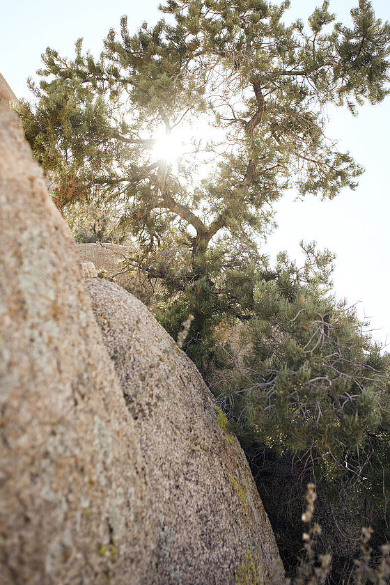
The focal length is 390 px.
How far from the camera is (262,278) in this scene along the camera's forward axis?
6249 millimetres

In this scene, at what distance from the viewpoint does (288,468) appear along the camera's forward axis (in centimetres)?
561

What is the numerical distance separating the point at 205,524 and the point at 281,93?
7508 mm

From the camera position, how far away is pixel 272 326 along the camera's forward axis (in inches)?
200

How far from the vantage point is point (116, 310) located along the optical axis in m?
4.34

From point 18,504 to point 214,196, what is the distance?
6.58 m

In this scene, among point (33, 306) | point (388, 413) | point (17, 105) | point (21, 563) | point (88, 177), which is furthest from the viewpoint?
point (88, 177)

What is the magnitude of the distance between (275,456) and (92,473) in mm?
4062

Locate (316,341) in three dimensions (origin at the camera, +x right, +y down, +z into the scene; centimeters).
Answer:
(143, 57, 456)

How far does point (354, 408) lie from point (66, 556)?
3093 millimetres

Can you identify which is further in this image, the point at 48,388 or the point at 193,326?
the point at 193,326

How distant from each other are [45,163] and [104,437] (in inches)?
201

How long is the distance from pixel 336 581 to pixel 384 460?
60.7 inches

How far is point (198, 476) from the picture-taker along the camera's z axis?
390cm

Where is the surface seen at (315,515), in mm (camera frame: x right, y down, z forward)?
(1639, 2995, 5361)

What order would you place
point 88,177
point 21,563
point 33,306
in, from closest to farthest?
point 21,563 → point 33,306 → point 88,177

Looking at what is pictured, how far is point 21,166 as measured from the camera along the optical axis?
250cm

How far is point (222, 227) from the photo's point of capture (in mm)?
8095

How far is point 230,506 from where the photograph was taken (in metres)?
4.08

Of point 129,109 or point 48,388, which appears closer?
point 48,388

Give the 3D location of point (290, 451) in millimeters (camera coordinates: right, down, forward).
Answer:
(1307, 2167, 5406)

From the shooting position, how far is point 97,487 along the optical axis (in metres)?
2.40

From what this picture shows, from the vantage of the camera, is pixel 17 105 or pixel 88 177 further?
pixel 88 177
